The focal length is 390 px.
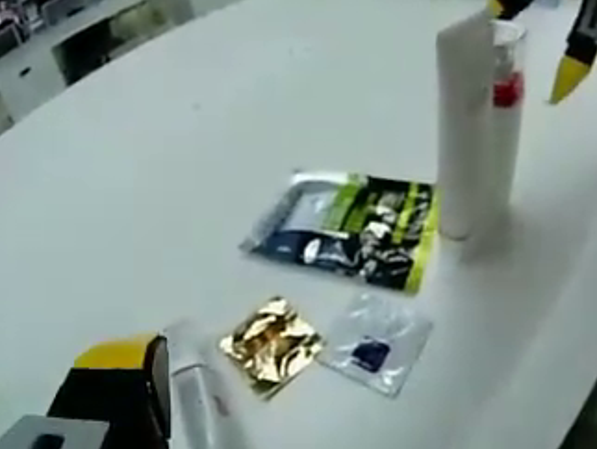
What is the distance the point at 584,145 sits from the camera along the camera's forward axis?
0.333 meters

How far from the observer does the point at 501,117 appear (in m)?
0.228

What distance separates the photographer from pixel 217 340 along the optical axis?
29.5 cm

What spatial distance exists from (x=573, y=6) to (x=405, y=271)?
0.813m

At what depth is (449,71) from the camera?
6.78 inches

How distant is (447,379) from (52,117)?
0.909m

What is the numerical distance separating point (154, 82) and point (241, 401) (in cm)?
64.7

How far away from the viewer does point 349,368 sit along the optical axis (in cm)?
25.5

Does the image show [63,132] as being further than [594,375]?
Yes

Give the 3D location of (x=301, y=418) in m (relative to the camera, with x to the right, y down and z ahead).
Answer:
(-0.004, 0.129, 0.239)

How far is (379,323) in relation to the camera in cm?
27.2

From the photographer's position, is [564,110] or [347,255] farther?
[564,110]

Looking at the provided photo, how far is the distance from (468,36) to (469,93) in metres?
0.032

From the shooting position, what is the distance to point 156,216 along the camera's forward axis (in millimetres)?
418

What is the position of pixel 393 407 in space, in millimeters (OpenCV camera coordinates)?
(55, 119, 230)

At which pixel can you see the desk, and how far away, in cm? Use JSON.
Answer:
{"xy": [212, 141], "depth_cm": 49.6}

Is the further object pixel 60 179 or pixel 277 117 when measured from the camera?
pixel 60 179

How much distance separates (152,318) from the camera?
1.061 ft
